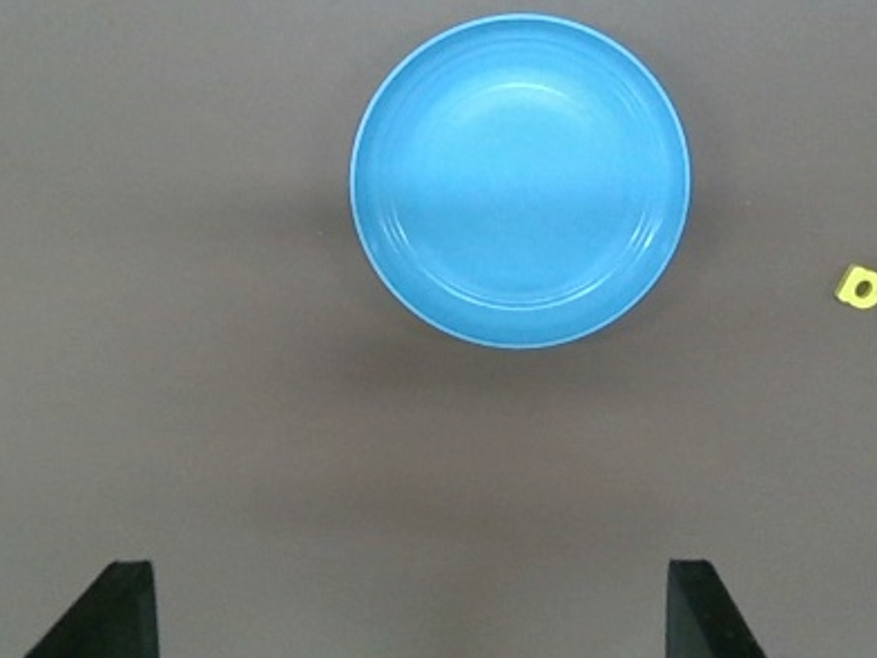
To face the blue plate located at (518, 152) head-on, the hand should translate 4 centimetres right and 9 centimetres up.
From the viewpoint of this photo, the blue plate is 52 centimetres away.
